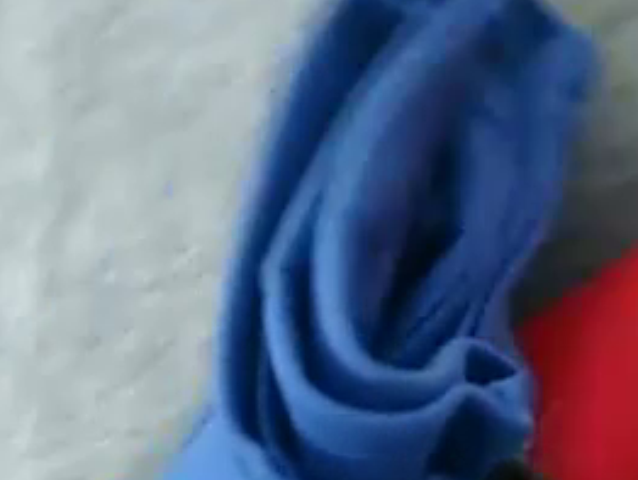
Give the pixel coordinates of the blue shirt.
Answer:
(400, 240)

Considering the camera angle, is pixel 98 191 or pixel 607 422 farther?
pixel 98 191

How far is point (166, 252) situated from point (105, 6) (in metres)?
0.060

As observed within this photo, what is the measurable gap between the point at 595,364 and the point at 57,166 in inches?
5.84

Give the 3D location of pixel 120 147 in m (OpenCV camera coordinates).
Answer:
(-0.046, -0.022, 0.274)

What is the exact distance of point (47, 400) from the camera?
0.281 metres

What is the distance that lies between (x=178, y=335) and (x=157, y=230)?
0.084 ft

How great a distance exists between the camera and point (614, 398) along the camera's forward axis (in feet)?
0.643

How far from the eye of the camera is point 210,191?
10.28 inches

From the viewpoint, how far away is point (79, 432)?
0.276m

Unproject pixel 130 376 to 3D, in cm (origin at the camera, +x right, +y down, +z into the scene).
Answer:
(-4.4, 3.2, 26.8)

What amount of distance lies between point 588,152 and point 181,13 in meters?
0.104

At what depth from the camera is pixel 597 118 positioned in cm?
21.1

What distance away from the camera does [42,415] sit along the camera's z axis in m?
0.282

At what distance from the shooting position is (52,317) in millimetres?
287

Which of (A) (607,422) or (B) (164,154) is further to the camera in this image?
(B) (164,154)

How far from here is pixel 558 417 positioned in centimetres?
20.1
